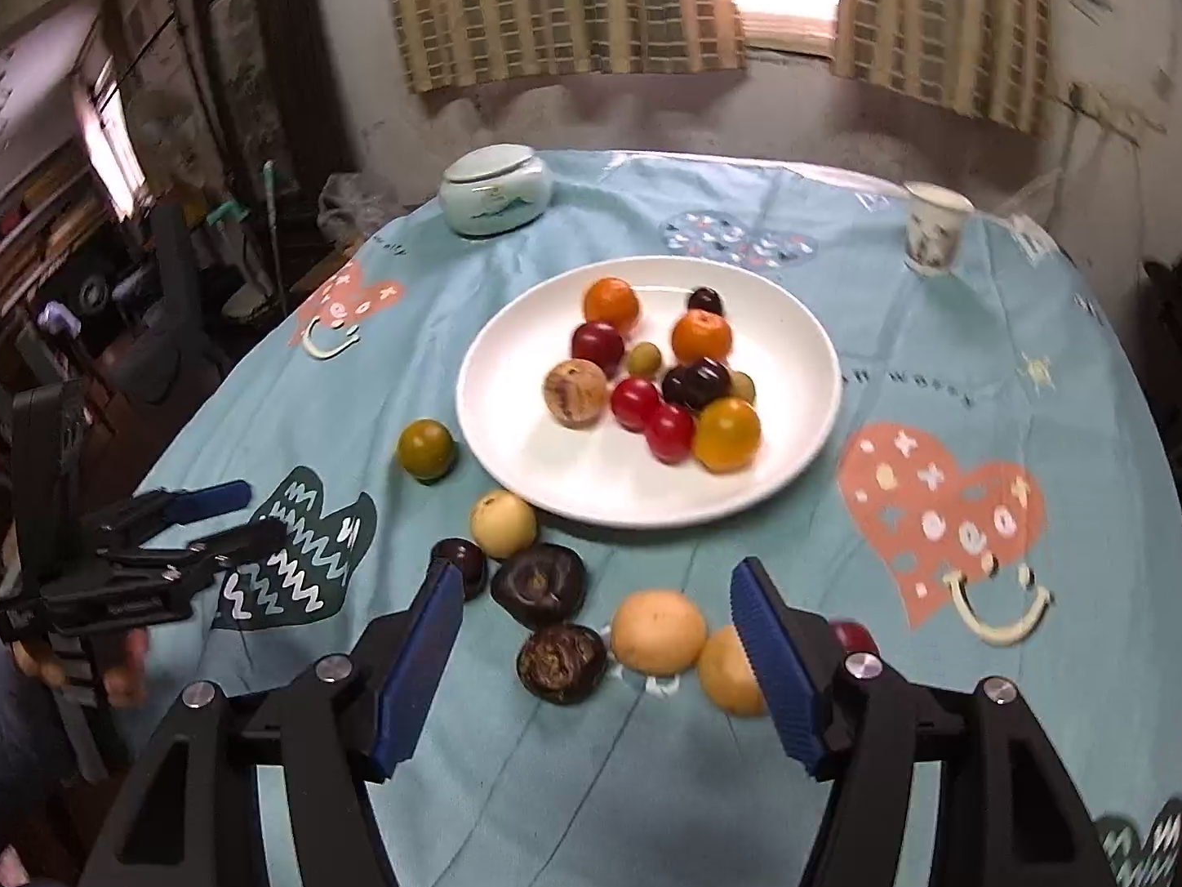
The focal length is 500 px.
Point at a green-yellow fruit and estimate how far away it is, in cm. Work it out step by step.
Location: (427, 448)
Edges: (404, 427), (449, 472)
Apparent span = sqrt((449 - 404)^2 + (472 - 427)^2) = 64 px
Physical span ≈ 4.2 cm
Distance from the camera = focal length * physical span / apparent span = 500 * 4.2 / 64 = 32.8 cm
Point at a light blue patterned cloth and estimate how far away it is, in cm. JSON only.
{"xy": [973, 363], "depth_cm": 32.4}
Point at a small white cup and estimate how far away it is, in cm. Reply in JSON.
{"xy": [935, 228], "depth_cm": 37.5}
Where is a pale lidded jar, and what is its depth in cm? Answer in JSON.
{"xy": [495, 190], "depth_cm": 50.5}
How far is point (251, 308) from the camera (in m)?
1.812
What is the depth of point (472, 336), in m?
0.420
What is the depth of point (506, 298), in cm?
44.6
